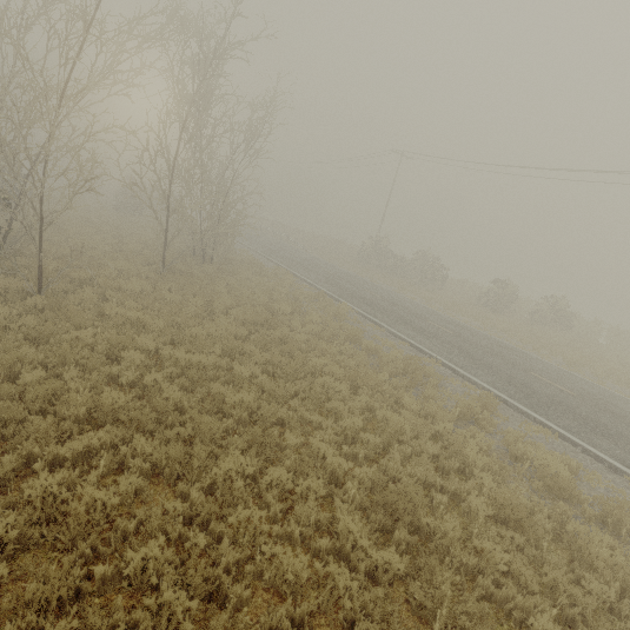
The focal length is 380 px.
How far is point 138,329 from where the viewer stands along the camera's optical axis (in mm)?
11358

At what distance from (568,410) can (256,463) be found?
11.0m

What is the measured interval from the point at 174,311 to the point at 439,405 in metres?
8.98

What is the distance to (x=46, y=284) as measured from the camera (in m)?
13.0

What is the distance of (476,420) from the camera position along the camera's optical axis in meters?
10.6

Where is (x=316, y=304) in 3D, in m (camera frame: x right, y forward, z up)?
(0.06, 18.92, 0.57)

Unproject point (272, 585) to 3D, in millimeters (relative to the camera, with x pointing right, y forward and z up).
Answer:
(-556, 5173, -3545)

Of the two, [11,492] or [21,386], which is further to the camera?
[21,386]

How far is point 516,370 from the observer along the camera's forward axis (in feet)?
50.4

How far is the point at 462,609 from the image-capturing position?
206 inches

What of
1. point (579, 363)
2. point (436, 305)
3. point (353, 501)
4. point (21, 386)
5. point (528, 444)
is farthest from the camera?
point (436, 305)

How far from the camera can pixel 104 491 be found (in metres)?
5.15

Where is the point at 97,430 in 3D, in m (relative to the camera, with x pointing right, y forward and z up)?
(-4.05, 7.15, -2.13)

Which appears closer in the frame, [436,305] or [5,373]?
[5,373]

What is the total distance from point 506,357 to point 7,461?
1725cm

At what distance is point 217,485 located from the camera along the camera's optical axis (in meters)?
6.32

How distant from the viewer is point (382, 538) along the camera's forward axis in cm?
633

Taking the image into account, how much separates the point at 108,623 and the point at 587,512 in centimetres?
830

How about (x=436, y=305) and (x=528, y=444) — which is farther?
(x=436, y=305)

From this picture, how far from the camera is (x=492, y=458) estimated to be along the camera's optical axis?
8808mm

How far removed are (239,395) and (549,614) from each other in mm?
5910

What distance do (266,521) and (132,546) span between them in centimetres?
193

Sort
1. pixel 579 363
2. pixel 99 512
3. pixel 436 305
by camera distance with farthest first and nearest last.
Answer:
pixel 436 305
pixel 579 363
pixel 99 512
